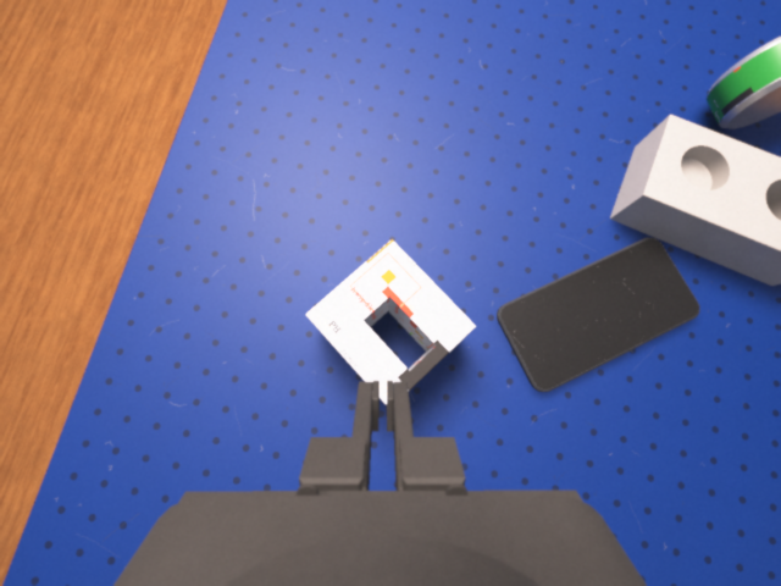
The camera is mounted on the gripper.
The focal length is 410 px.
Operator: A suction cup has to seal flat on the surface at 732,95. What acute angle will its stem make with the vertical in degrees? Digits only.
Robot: 88
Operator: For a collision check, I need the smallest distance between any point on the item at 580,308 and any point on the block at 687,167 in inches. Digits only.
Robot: 0.2
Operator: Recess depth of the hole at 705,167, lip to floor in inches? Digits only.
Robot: 0.7
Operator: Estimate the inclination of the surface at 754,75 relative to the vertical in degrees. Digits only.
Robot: 27
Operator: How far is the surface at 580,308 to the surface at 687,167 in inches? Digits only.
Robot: 5.8
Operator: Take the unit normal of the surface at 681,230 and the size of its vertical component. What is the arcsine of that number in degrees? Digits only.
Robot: 0
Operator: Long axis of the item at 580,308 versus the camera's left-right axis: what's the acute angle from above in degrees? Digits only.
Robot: 25
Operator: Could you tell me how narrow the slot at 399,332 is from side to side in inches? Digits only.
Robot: 1.0
